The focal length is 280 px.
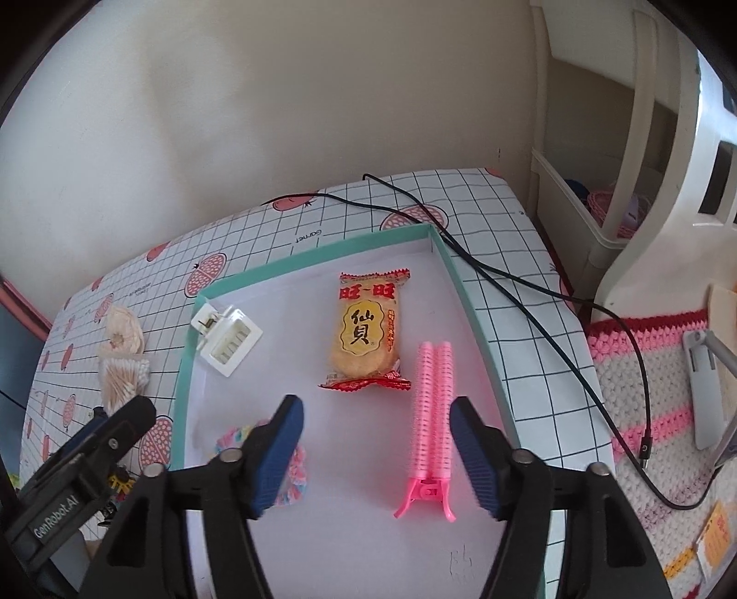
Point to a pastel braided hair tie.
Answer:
(295, 466)

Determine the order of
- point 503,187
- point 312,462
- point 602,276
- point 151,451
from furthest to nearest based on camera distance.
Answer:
point 503,187 > point 602,276 > point 151,451 > point 312,462

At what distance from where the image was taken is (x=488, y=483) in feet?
0.224

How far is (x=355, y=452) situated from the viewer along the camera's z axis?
0.166m

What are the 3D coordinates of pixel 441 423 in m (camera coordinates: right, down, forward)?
(0.037, 0.053, 0.144)

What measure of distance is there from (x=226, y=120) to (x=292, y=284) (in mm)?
307

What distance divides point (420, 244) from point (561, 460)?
0.654 feet

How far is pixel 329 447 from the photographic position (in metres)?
0.171

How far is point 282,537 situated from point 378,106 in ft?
1.543

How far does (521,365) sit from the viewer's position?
0.175 metres

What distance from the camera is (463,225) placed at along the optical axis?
25.7 cm

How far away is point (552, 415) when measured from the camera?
0.152 m

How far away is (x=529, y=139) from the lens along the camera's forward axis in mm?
310

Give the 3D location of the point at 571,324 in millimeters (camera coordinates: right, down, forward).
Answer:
(152, 0, 180)

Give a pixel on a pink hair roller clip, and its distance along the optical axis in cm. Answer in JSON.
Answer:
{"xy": [432, 415], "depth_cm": 14.9}

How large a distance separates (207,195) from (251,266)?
257 millimetres

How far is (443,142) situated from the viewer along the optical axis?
0.341 meters

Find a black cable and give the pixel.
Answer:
(516, 300)

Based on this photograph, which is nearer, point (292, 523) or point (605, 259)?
point (292, 523)

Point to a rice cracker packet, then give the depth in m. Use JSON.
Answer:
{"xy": [363, 342], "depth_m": 0.177}

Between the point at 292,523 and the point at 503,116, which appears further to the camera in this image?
the point at 503,116

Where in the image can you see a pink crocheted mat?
(654, 396)

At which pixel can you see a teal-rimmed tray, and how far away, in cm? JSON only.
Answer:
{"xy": [465, 300], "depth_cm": 18.1}
